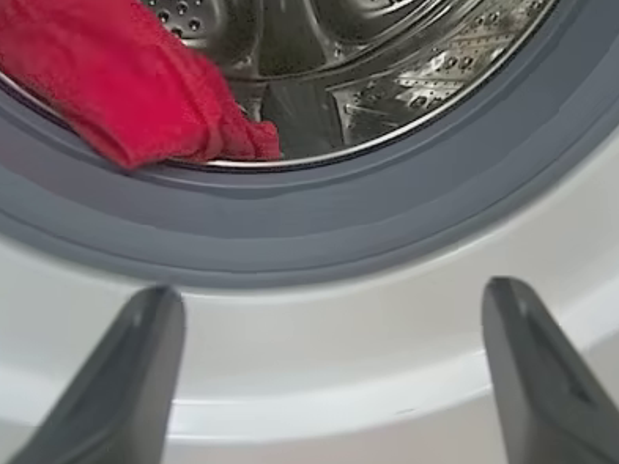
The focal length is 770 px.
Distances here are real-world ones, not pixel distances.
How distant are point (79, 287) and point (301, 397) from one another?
11.1 centimetres

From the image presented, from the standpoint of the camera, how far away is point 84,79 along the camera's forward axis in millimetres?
326

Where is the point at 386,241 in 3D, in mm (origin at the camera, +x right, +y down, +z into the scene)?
(32, 4, 313)

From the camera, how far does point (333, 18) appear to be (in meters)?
0.582

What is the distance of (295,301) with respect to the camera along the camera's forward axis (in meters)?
0.331

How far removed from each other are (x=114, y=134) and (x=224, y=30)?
0.970 ft

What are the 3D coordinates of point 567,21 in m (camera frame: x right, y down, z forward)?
(0.104, -0.085, 0.302)

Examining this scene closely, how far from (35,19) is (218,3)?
0.909 ft

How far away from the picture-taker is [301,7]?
58.3 cm

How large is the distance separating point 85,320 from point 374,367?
0.418 ft

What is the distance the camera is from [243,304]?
33.1 centimetres

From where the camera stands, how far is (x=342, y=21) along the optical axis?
0.582m

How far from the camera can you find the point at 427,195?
31.6 centimetres

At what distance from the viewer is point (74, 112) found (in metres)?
0.326

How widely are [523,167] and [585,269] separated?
2.30 inches

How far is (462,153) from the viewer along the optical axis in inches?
12.49

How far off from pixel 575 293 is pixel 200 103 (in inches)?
7.14

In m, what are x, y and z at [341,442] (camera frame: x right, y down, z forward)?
(0.016, 0.100, 0.365)
